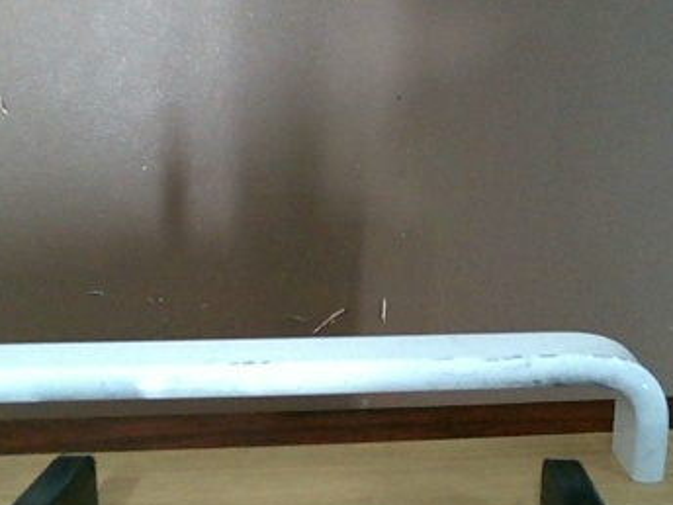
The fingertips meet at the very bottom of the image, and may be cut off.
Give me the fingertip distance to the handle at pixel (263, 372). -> 2.8 cm
